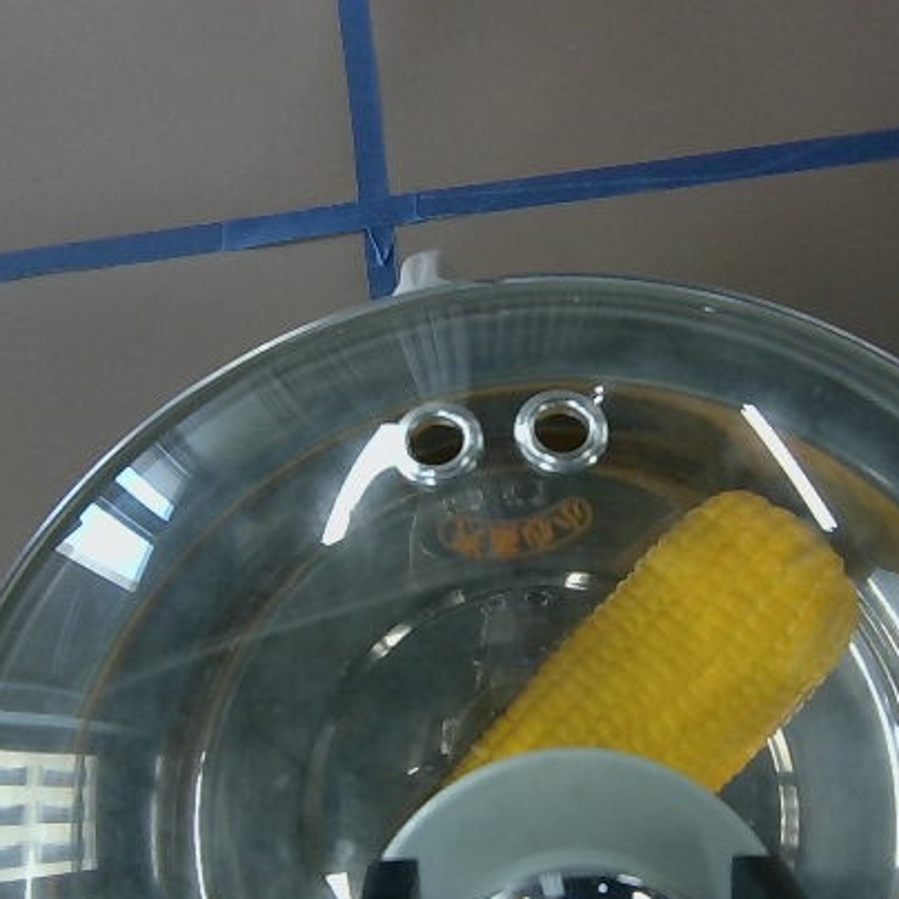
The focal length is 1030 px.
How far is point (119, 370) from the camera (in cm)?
33.1
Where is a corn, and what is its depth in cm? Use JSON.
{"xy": [730, 617], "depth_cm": 23.0}
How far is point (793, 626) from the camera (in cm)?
22.9
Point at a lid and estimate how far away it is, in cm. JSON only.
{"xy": [241, 650], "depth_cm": 25.9}
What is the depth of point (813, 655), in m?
0.232
